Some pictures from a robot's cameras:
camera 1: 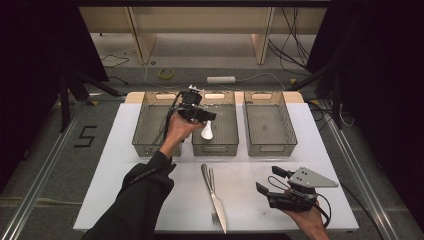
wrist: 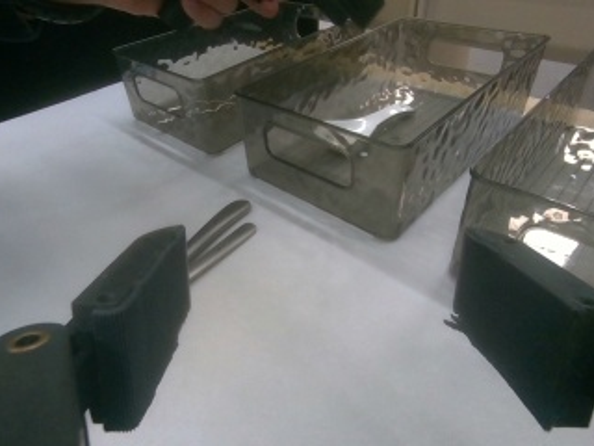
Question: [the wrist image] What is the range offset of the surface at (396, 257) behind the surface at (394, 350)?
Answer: 5.4 cm

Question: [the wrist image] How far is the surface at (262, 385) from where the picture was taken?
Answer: 20.9 cm

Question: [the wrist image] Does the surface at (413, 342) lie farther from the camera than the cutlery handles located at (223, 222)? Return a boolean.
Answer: False

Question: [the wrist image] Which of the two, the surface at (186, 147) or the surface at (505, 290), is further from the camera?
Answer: The surface at (186, 147)

